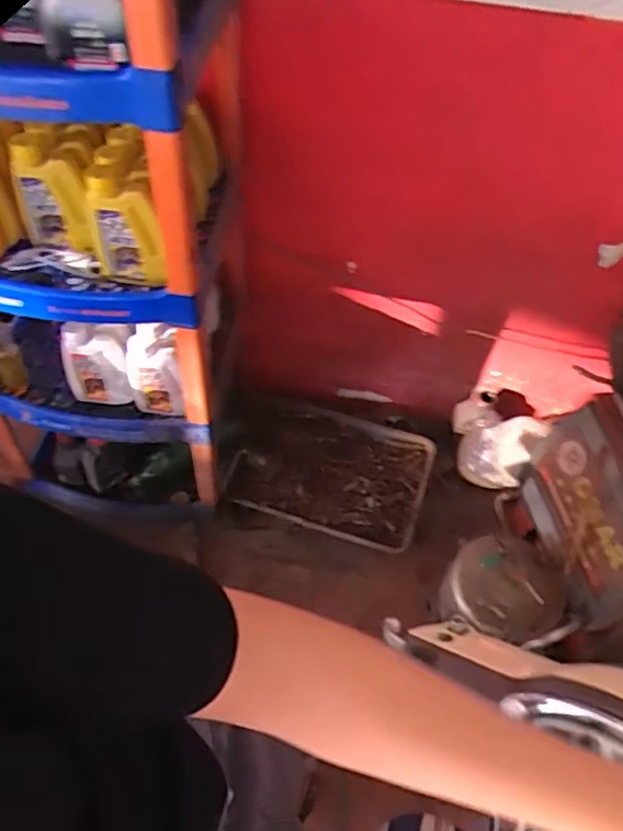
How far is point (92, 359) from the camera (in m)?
1.37
